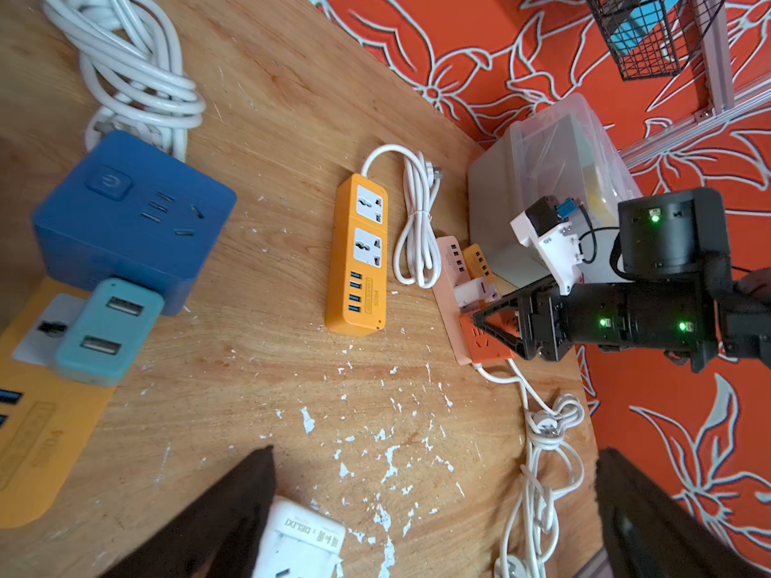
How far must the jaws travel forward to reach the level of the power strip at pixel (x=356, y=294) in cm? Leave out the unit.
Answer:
20.5
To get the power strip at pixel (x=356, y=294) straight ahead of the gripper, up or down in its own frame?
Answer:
down
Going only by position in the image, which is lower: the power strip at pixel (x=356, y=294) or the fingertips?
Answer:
the fingertips
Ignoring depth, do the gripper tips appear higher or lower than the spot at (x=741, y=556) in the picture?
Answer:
higher
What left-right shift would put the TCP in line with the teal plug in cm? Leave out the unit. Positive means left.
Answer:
+14.6
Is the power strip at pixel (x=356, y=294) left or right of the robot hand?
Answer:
left
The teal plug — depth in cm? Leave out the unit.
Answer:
14.4
